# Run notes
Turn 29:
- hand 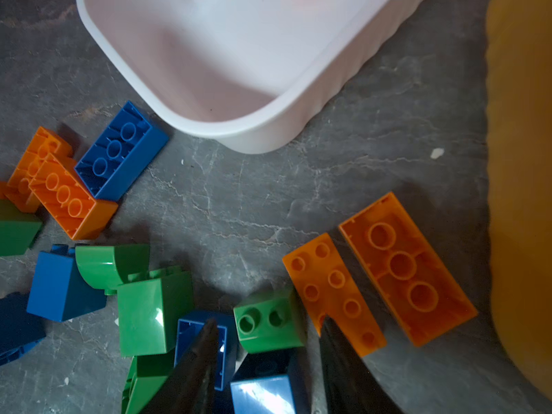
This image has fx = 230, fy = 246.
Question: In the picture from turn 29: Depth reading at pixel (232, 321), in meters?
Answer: 0.146

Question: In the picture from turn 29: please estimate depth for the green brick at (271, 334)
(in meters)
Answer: 0.125

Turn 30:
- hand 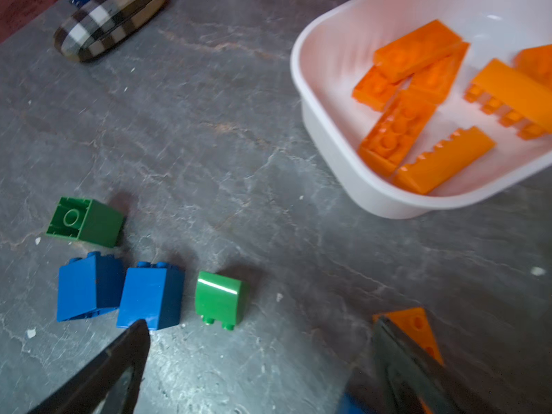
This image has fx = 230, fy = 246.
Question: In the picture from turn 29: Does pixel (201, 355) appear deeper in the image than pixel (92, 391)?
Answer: Nope.

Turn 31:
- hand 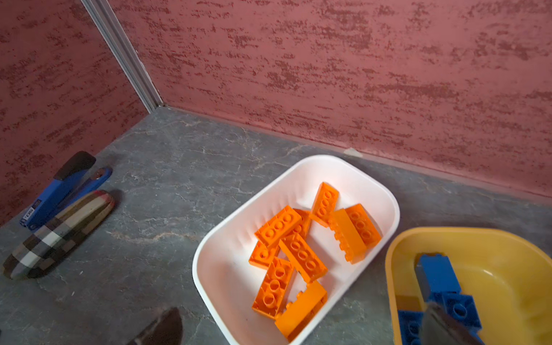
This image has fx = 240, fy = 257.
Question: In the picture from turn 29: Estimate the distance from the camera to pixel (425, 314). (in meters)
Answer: 0.118

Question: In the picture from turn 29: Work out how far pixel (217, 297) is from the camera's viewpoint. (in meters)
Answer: 0.159

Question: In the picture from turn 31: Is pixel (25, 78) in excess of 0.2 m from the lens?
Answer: Yep.

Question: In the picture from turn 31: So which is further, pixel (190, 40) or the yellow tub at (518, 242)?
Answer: pixel (190, 40)

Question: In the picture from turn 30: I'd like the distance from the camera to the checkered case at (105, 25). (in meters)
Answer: 0.265

